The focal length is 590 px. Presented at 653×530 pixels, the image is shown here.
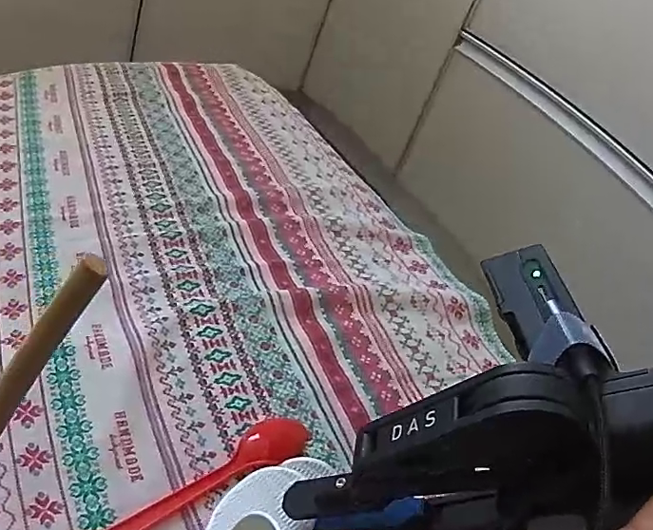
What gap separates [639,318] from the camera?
0.72 meters

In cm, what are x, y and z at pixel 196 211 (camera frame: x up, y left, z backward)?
(4.4, 10.0, -45.2)

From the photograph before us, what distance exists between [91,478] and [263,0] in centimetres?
110.2

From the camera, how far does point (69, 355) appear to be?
0.31m

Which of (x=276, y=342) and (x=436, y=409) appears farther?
(x=276, y=342)

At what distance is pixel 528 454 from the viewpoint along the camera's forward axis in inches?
6.53

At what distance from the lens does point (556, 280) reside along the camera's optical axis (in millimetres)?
216

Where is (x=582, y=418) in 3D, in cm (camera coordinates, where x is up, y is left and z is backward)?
(-4.1, -7.6, -15.6)

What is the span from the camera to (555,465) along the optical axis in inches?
6.46

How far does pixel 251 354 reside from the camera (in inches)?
13.81

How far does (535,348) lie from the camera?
0.637 feet

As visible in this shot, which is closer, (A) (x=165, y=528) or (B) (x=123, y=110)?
(A) (x=165, y=528)

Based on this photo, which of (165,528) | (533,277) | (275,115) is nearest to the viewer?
(533,277)

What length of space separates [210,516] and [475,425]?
15.9 centimetres

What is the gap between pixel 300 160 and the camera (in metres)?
0.56

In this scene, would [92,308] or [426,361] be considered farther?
[426,361]

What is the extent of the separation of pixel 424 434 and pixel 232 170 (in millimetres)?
377

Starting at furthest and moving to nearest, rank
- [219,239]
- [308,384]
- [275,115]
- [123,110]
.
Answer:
[275,115] > [123,110] > [219,239] > [308,384]

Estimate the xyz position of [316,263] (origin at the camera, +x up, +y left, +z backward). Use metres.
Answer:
(0.001, 0.008, -0.445)

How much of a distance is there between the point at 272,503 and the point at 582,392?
146mm

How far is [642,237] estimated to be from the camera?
70.7cm

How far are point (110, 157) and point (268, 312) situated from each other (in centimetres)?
21.9

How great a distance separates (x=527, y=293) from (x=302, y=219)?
0.28m
